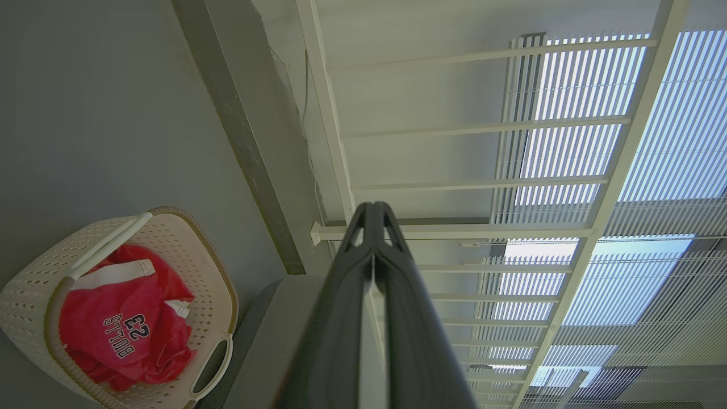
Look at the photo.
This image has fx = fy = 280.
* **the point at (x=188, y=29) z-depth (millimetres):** 578
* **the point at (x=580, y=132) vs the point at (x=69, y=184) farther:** point at (x=580, y=132)
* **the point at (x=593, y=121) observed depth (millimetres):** 741
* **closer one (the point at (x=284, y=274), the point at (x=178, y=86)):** point at (x=178, y=86)
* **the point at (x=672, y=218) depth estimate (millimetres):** 1002
